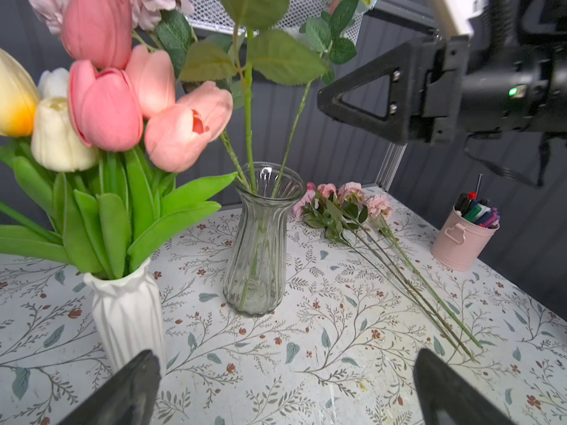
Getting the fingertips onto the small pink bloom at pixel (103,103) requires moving 9.6 cm to the left, 7.4 cm up and 8.7 cm forward.
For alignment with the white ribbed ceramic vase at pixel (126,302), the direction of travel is left.
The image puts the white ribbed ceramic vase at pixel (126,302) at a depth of 23.4 cm.
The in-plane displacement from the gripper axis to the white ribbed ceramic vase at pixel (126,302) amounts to 14.0 cm to the left and 8.4 cm down.
